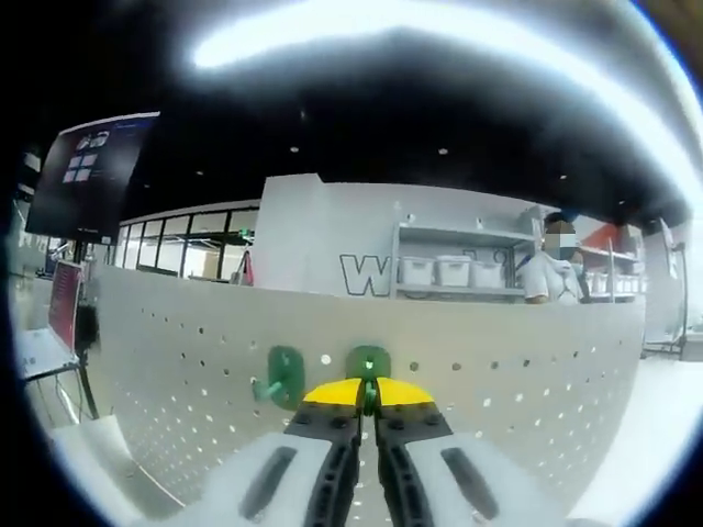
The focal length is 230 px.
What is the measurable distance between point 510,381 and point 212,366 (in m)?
0.205

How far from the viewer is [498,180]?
8.097 ft

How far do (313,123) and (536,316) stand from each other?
2.395 metres

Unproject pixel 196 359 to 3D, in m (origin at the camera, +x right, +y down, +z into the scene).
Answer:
(-0.132, 0.071, 0.135)

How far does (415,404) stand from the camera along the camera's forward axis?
77 millimetres

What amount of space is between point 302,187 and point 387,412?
3.002 meters

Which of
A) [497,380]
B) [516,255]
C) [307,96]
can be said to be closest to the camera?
[497,380]

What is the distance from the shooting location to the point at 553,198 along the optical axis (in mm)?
2488

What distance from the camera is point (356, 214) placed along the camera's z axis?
2.763 meters

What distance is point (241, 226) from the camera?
3.432m

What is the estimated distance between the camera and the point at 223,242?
3451 mm

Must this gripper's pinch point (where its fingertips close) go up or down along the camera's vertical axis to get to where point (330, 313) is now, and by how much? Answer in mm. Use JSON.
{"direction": "up", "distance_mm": 30}

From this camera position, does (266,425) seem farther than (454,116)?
No

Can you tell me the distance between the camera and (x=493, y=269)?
1.956 meters

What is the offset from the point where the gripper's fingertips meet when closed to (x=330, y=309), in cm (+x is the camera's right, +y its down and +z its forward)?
(-3.1, -3.2, 0.3)

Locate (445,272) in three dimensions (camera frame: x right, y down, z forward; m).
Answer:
(0.705, 0.034, 1.958)

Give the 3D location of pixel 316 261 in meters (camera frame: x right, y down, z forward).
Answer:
(-0.566, -0.084, 2.695)

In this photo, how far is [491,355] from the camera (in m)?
0.118

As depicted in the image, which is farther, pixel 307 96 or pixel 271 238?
pixel 271 238

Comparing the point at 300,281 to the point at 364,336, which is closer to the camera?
the point at 364,336

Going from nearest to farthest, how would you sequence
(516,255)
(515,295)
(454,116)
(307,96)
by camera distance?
1. (307,96)
2. (454,116)
3. (515,295)
4. (516,255)

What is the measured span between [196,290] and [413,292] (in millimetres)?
2004

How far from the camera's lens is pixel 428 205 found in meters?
2.708

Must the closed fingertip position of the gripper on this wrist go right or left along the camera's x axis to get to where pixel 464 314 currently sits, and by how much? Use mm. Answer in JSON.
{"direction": "right", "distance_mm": 46}

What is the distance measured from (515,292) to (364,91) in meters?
2.349

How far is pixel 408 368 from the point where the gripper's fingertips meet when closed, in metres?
0.014

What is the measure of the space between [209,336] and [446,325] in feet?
0.528
